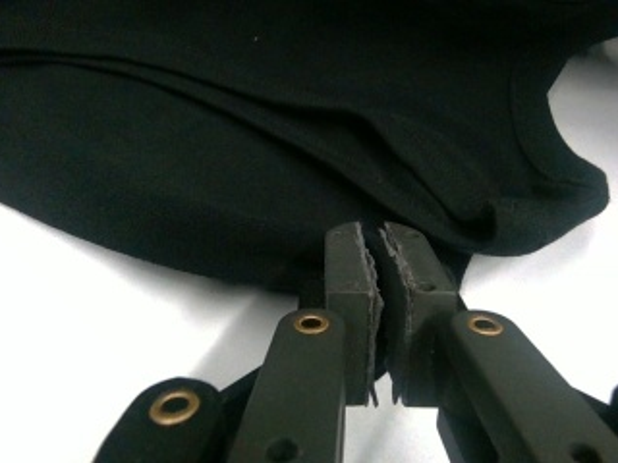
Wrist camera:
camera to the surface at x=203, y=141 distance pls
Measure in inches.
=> It's about 6.1 inches away.
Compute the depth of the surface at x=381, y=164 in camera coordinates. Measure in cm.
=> That's 14.7 centimeters.
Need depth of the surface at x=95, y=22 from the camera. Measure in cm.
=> It's about 18.6 centimeters away.
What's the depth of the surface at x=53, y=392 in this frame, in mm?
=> The camera is 115 millimeters from the surface at x=53, y=392.
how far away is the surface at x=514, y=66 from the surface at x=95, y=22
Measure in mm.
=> ~185 millimeters
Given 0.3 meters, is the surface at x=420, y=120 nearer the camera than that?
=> Yes.
